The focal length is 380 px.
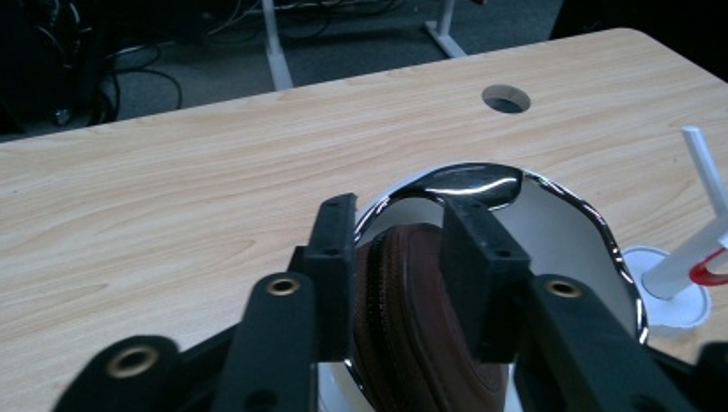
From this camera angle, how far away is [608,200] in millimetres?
313

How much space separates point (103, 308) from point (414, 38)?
73.76 inches

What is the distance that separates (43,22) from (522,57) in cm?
152.2

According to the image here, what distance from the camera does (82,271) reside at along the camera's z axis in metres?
0.260

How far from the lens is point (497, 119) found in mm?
376

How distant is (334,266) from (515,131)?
1.103ft

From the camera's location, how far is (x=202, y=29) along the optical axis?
1363mm

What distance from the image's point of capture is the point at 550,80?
42.1 cm

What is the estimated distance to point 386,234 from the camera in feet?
0.528

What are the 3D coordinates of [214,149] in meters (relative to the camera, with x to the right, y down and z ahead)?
(-0.132, -0.050, 0.339)

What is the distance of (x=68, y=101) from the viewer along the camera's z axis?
1270 millimetres

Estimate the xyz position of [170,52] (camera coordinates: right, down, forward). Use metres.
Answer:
(-0.849, -0.675, 1.670)

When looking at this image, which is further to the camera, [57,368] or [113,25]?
[113,25]

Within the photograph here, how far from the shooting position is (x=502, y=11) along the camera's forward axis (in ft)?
6.903

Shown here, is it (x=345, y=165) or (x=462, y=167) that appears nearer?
(x=462, y=167)

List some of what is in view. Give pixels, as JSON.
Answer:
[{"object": "brown pouch", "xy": [412, 329]}]

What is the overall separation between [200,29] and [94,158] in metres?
1.226

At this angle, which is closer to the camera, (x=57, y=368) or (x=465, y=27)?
(x=57, y=368)
